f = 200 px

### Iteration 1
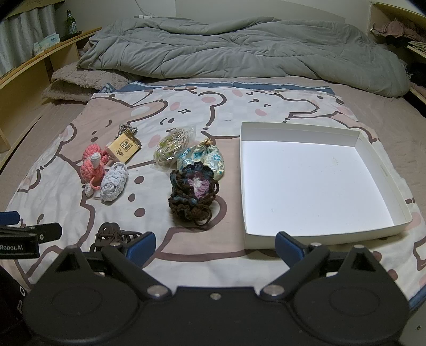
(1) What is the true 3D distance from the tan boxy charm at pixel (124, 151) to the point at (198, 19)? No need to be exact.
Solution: Around 1.11 meters.

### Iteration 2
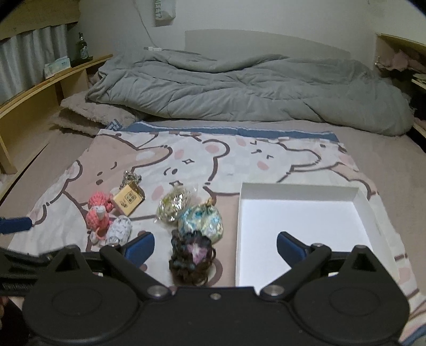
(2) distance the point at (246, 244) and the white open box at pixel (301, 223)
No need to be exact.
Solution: Around 0.13 meters.
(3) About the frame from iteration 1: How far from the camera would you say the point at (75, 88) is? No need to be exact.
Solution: Around 0.65 meters.
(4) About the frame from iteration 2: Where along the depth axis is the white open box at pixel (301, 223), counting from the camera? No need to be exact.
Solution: Around 0.40 meters.

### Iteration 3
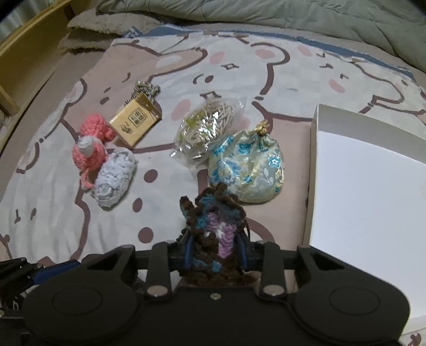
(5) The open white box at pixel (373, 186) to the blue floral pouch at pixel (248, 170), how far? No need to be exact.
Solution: Around 0.18 meters.
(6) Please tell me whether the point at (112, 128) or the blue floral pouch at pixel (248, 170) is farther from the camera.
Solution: The point at (112, 128).
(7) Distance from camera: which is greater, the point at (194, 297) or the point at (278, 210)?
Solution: The point at (278, 210).

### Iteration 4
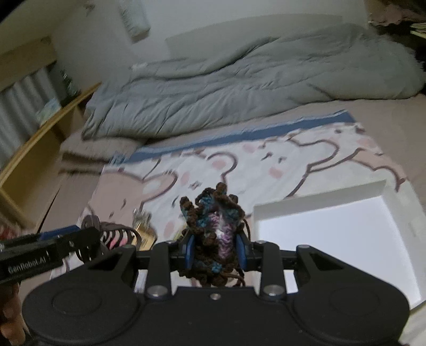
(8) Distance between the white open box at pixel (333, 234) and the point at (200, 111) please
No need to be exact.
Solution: Around 0.65 meters.
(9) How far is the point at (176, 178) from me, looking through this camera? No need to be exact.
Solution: Around 0.58 meters.
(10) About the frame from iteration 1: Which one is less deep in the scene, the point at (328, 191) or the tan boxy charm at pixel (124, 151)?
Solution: The point at (328, 191).
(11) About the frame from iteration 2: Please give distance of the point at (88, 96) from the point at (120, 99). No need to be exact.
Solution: Around 0.17 meters.

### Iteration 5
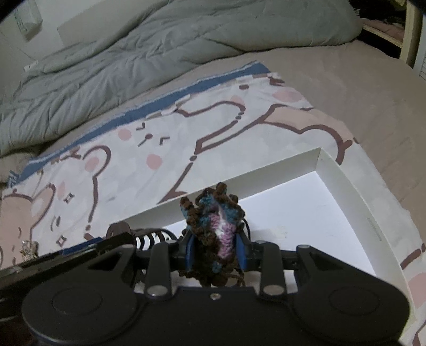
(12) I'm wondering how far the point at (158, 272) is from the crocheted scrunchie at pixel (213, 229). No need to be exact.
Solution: Around 0.06 meters.
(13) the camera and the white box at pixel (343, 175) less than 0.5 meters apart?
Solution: Yes.
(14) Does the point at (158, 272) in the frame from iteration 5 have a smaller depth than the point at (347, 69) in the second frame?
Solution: Yes.
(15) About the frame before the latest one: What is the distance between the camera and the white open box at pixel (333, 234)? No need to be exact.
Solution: Around 0.33 meters.
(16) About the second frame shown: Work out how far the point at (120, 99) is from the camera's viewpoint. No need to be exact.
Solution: Around 0.73 meters.
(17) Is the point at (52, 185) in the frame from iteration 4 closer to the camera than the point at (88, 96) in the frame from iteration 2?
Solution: No.
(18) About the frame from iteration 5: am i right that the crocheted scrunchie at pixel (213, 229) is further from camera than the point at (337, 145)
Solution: No.
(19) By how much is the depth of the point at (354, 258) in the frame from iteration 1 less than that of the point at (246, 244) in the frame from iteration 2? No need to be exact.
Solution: 0.30 meters.
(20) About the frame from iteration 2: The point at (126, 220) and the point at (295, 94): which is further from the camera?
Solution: The point at (295, 94).
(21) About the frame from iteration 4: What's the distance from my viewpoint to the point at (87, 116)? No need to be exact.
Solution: Around 0.74 meters.
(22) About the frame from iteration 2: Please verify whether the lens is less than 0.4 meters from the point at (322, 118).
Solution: No.
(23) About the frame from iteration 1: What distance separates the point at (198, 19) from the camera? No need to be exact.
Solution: Around 0.93 meters.
